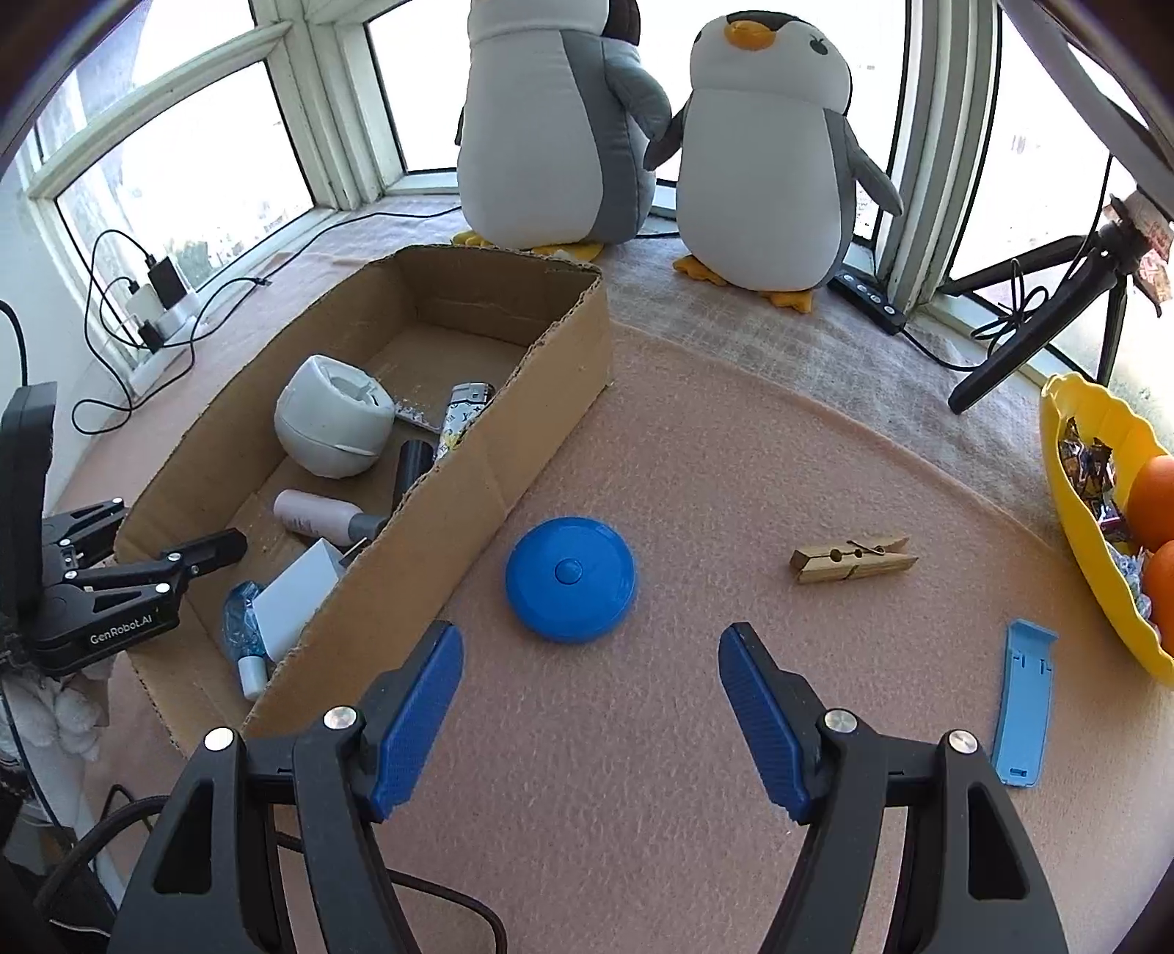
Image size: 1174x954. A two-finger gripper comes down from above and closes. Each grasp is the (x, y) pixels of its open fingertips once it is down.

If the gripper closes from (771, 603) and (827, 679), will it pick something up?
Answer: No

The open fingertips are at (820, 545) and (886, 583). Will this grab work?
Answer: No

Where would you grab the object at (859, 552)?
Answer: [[842, 528], [865, 602]]

